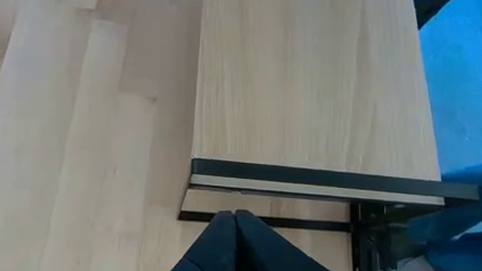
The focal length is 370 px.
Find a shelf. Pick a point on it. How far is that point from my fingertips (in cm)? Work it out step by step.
Where the fingertips would meet: pixel (229, 226), depth ≈ 11.0 cm
Shelf: pixel (312, 67), depth ≈ 30.5 cm
Ahead = object depth − fingertip depth = 30.5 − 11.0 = 19.5 cm
Right of the fingertips ≈ 8.7 cm
Down from the fingertips ≈ -9.7 cm
Total distance = √(ahead² + right² + down²) = √(19.5² + 8.7² + (-9.7)²) = 23.5 cm
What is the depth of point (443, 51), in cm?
155.7
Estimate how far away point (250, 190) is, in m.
0.247
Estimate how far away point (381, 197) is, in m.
0.249
